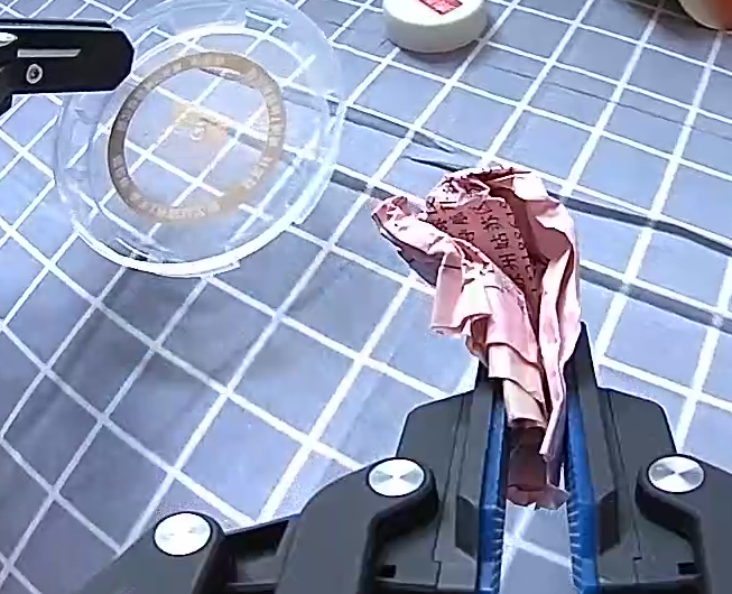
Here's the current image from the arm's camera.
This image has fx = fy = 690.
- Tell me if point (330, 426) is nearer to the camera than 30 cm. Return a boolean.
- true
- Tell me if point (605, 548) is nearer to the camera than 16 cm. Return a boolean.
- true
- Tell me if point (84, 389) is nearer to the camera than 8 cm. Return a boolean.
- false
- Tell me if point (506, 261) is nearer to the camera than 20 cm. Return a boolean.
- true
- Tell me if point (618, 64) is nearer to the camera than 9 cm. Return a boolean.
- false
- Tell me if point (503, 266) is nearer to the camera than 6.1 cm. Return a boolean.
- false
